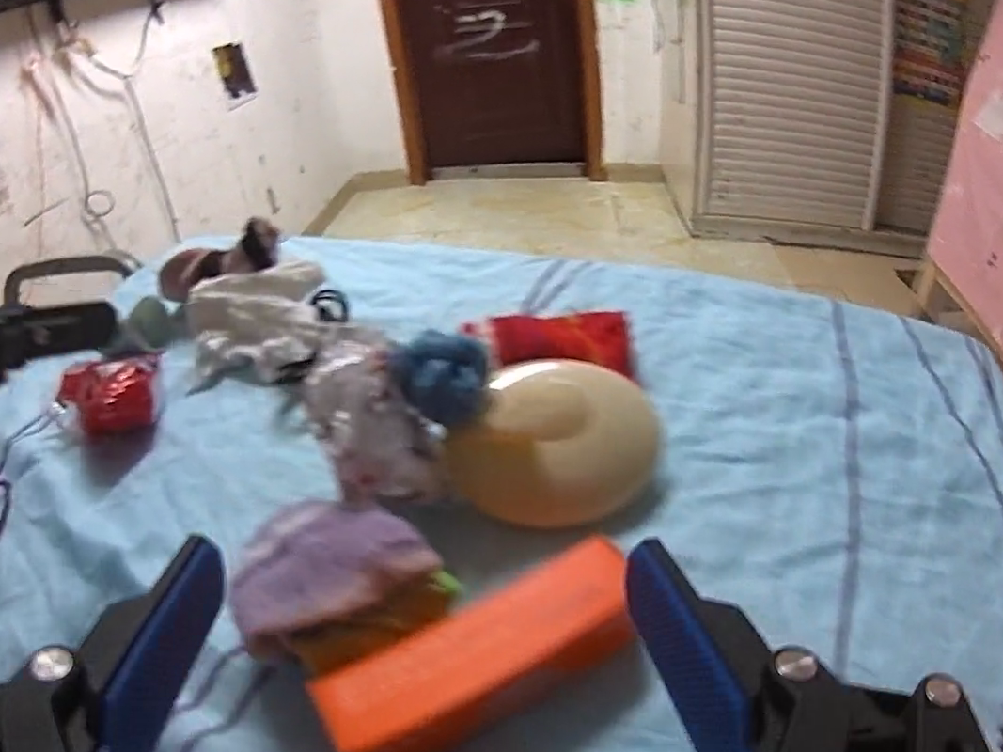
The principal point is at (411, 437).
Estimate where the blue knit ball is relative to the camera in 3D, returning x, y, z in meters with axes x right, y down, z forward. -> (0.006, -0.009, 0.178)
